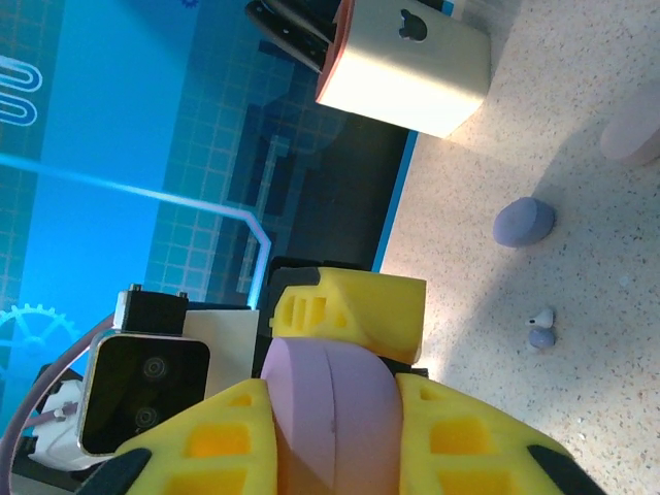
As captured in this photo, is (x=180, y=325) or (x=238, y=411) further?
(x=180, y=325)

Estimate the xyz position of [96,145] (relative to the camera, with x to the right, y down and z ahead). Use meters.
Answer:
(-0.390, -0.175, 0.663)

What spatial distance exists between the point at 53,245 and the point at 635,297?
0.791m

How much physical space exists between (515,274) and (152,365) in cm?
35.8

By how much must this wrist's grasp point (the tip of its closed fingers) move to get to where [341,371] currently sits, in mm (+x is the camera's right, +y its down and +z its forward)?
(1, -11, -12)

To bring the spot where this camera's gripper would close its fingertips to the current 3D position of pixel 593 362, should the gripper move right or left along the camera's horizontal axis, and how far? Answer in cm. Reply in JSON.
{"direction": "right", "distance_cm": 19.6}

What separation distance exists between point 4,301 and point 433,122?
2.478ft

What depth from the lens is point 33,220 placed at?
66.2 cm

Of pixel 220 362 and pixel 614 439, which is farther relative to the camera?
pixel 614 439

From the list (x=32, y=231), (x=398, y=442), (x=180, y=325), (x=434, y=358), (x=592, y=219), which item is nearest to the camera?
(x=398, y=442)

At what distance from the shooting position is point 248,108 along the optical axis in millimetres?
708

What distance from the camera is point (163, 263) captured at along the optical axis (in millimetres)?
719

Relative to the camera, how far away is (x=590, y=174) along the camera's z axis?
34.2cm

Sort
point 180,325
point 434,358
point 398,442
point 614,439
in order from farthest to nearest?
point 434,358 → point 614,439 → point 180,325 → point 398,442

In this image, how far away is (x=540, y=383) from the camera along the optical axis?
0.344 meters

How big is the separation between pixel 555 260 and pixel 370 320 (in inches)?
12.39

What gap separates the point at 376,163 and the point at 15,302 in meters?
0.682

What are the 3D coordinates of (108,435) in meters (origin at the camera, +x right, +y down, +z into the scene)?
(-0.076, 0.063, 0.137)

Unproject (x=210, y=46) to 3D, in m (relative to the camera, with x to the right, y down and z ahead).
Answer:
(-0.204, -0.346, 0.678)

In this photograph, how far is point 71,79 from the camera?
0.639m

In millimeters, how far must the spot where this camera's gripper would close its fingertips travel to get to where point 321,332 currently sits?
27

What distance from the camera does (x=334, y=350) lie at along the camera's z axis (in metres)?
0.087

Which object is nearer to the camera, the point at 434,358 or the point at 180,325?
the point at 180,325

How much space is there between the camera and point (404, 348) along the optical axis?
106 millimetres

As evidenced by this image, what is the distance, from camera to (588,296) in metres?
0.319

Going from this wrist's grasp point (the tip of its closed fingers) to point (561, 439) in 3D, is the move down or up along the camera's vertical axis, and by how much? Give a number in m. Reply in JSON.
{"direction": "down", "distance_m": 0.113}

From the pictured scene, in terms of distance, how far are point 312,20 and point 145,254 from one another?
470 mm
